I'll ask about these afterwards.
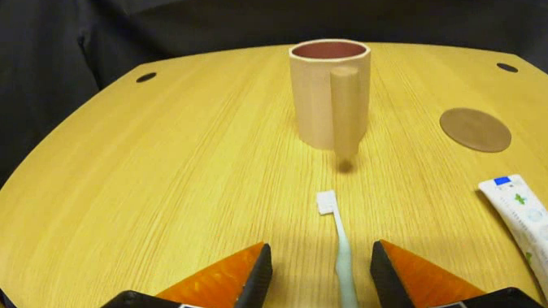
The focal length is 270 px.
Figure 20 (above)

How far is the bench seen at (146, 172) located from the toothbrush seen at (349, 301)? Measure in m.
around 0.232 m
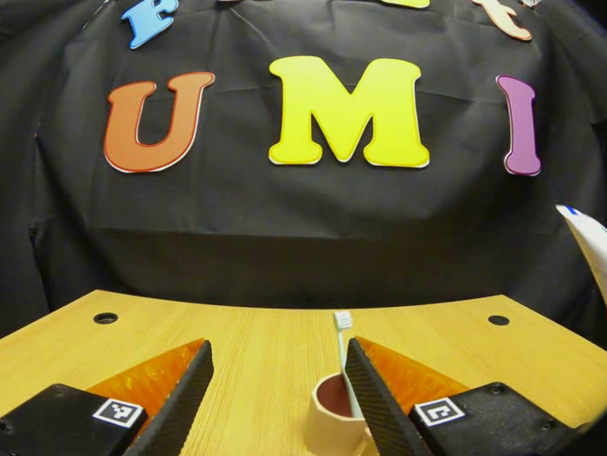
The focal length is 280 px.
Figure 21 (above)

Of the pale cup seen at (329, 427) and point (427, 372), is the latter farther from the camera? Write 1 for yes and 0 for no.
0
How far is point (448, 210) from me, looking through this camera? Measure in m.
around 0.552 m
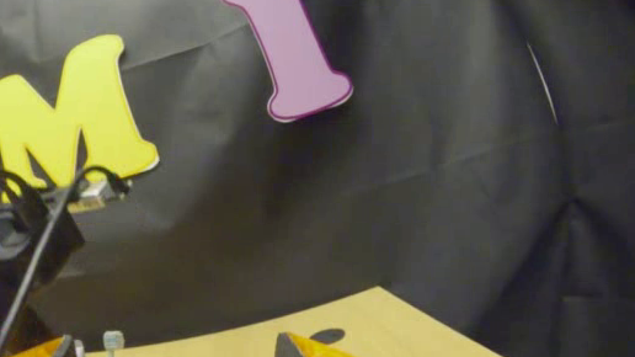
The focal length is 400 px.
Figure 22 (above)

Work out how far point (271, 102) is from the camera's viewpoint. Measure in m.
around 0.624 m
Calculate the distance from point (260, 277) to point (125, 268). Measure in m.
around 0.237 m
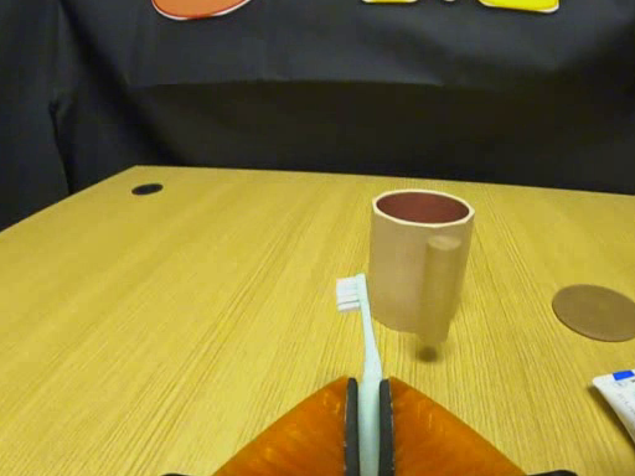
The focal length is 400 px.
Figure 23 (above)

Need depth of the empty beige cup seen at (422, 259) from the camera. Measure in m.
around 0.243 m
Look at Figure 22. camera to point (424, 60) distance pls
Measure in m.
around 0.645 m
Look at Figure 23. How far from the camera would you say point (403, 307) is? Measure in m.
around 0.267 m
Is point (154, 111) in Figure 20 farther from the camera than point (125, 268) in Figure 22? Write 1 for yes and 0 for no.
0
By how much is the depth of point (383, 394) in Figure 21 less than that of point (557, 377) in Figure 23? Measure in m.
0.128 m
